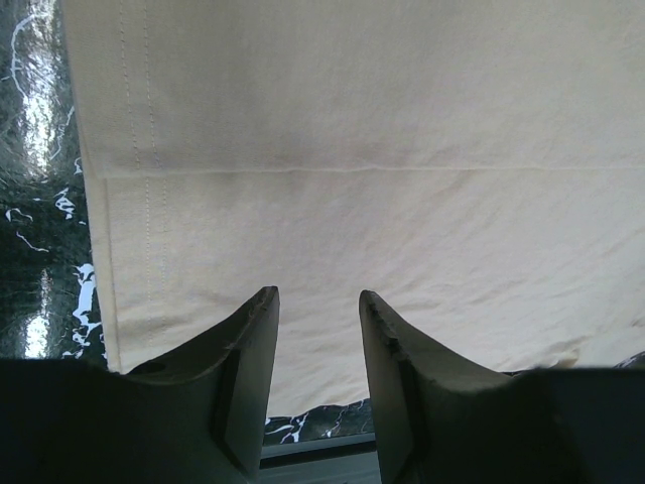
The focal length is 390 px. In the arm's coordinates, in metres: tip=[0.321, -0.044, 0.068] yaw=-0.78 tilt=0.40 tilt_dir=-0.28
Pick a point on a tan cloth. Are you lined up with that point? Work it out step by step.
Tan cloth: pixel (454, 143)
Spot straight below the gripper: (280, 216)
Gap right in the image ≈ 0.090 m
Gap up in the image ≈ 0.026 m
Image right, in the arm's axes = (cos(yaw), sin(yaw)) = (cos(-0.78), sin(-0.78)) = (0.711, -0.703)
Image up, in the arm's axes = (-sin(yaw), cos(yaw)) = (0.703, 0.711)
Move = gap right × image right + gap up × image up = 0.090 × (0.711, -0.703) + 0.026 × (0.703, 0.711) = (0.082, -0.045) m
New position = tip + move = (0.321, -0.044) + (0.082, -0.045) = (0.403, -0.089) m
Distance to move = √(0.082² + (-0.045)²) = 0.094 m
Lined up (within 0.02 m)? 0.094 ≥ 0.02, so no
